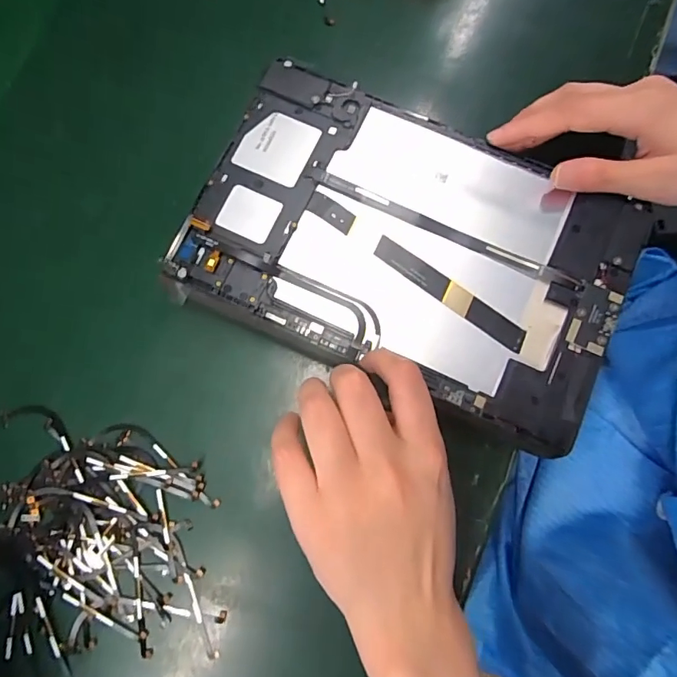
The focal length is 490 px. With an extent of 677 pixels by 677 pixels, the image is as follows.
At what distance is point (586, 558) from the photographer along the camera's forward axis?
319mm

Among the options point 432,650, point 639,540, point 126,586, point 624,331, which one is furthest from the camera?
point 624,331

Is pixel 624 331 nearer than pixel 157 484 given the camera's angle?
No

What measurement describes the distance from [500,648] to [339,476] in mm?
315

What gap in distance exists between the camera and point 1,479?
28.2 cm

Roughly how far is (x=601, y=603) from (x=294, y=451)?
0.215 m

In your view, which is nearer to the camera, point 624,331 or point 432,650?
point 432,650

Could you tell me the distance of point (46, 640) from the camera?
0.873ft

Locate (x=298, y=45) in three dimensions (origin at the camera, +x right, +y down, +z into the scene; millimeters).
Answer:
(-28, -200, 334)

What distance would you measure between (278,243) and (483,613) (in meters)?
0.357

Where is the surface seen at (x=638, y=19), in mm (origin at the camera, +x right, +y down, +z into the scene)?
(208, -221, 338)

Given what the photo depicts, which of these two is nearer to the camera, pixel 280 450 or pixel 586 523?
pixel 280 450

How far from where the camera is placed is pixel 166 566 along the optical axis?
0.273m

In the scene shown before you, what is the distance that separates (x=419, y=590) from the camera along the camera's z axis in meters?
0.210

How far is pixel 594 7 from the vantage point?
0.345 metres

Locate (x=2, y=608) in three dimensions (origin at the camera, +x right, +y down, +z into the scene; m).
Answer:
(-0.184, 0.147, 0.267)

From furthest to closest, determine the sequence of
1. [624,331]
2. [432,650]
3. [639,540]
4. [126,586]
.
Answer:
[624,331], [639,540], [126,586], [432,650]

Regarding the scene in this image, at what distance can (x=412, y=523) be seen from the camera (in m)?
0.205

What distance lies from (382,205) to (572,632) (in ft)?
0.916

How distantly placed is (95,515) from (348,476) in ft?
0.544

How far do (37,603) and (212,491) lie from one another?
0.364 feet

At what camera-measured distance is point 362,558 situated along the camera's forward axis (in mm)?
206

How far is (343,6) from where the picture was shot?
0.345m
